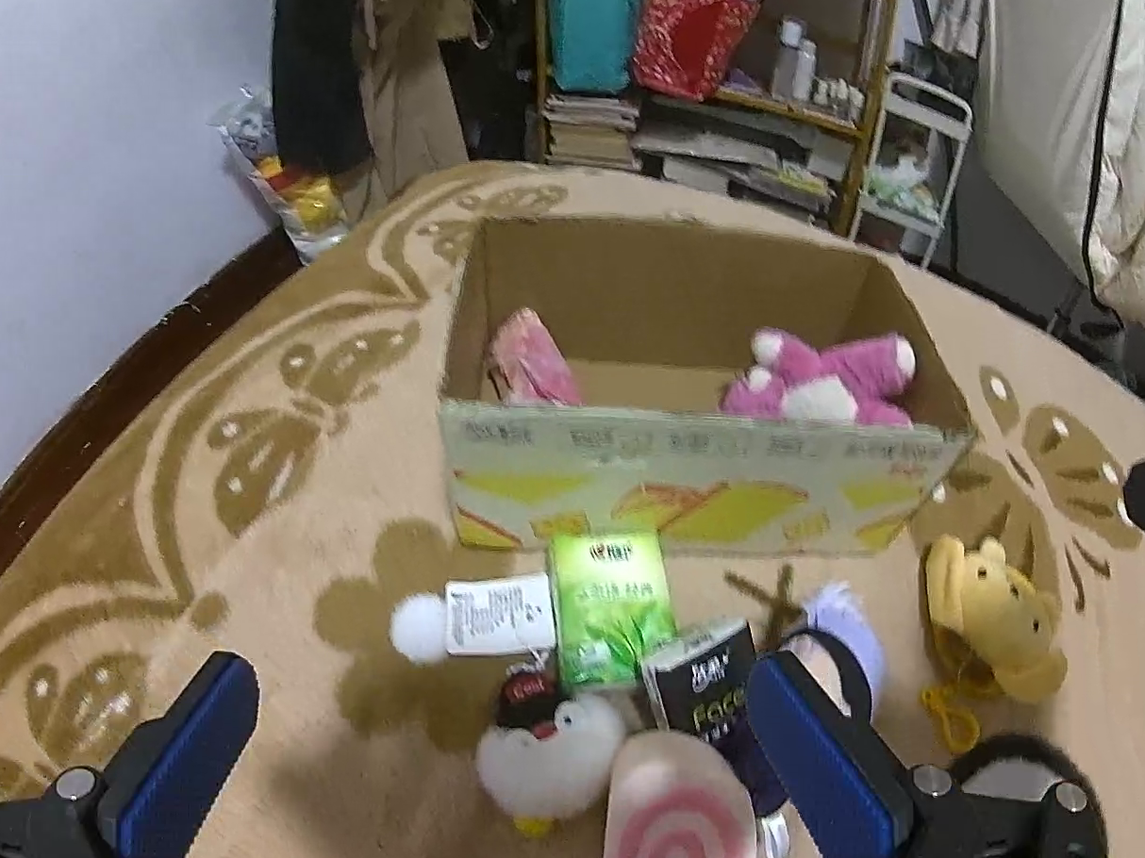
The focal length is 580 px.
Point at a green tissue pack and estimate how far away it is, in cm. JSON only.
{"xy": [613, 607], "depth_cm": 24.3}
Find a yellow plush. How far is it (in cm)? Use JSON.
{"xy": [995, 624], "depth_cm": 21.8}
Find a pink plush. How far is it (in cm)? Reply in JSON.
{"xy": [849, 382], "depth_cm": 25.9}
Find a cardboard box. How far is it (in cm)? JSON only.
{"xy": [650, 309], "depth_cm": 33.0}
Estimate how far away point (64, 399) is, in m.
0.892
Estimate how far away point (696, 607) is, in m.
0.275
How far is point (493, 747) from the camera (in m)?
0.217
